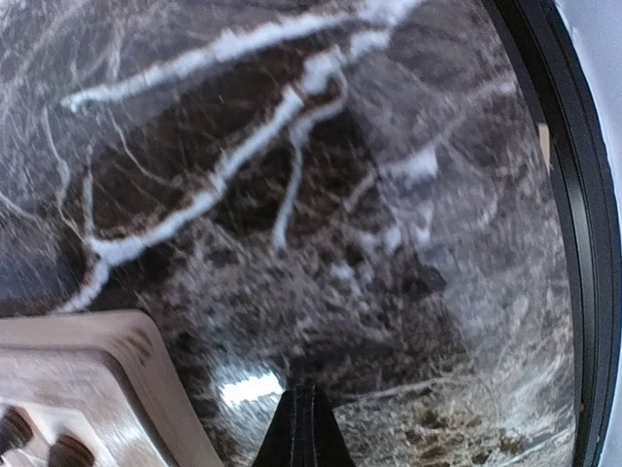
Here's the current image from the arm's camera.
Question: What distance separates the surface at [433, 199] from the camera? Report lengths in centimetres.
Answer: about 7.8 cm

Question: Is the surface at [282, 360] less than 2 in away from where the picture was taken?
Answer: no

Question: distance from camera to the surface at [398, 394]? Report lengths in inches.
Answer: about 3.7 in

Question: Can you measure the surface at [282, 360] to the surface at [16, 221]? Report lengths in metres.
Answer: about 0.102 m

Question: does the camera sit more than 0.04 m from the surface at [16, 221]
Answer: yes

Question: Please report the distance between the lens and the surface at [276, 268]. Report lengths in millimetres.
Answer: about 84 mm

